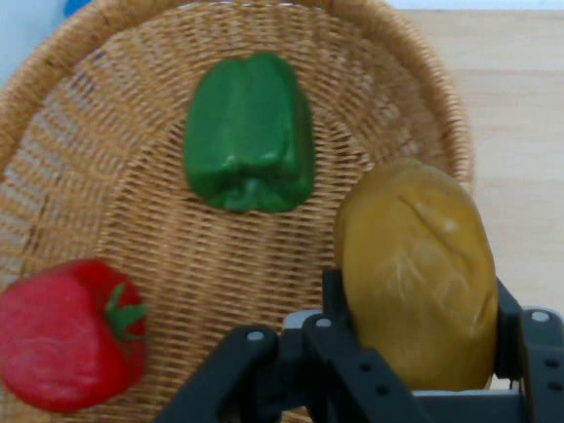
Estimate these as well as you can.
Does the green pepper at 250,132 fit in 50 mm of space side to side? (yes/no)
Answer: No.
Give me the direct distance from the red pepper at 67,330 to the green pepper at 250,132. A rough figure will do.
Answer: My estimate is 132 mm.
In this picture, how far from the camera is the green pepper at 250,132? A rough figure will do.
Answer: 305 mm.
